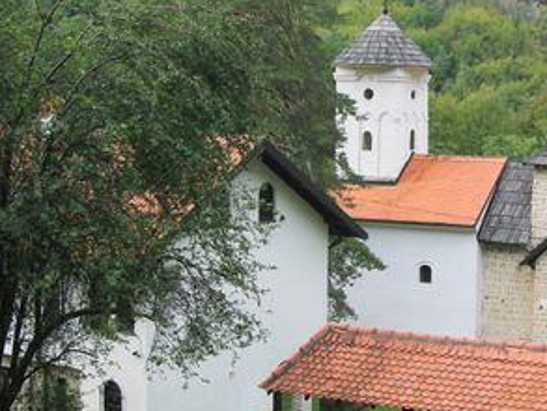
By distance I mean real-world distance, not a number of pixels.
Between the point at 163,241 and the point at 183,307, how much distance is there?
101 centimetres

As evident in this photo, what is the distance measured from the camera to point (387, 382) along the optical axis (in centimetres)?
1478

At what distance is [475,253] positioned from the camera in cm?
3256

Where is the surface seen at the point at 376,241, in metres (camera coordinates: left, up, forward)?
(-2.65, -0.94, 33.86)

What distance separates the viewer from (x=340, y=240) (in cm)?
2698

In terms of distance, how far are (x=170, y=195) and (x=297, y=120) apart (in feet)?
43.1

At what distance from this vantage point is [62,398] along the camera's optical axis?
17957 mm

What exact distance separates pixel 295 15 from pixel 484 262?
920cm

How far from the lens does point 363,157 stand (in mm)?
35781

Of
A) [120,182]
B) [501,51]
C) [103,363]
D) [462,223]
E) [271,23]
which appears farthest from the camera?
[501,51]

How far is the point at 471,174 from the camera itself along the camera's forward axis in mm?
34008

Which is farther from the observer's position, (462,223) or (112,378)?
(462,223)

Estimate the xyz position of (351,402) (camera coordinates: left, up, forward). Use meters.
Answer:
(-0.91, -2.29, 15.17)

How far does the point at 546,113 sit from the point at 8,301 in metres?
48.0

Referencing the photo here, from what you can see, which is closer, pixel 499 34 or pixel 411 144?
pixel 411 144

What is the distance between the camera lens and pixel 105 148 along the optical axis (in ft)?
45.8

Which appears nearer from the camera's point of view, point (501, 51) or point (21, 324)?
point (21, 324)

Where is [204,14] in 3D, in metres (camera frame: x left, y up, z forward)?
(0.78, 2.17, 15.08)

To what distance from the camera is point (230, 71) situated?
1477cm

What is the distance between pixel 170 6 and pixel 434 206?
63.1ft

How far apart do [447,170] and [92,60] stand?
2145cm

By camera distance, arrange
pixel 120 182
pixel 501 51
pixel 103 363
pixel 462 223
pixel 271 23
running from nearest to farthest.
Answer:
pixel 120 182, pixel 103 363, pixel 271 23, pixel 462 223, pixel 501 51

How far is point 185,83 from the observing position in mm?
14064
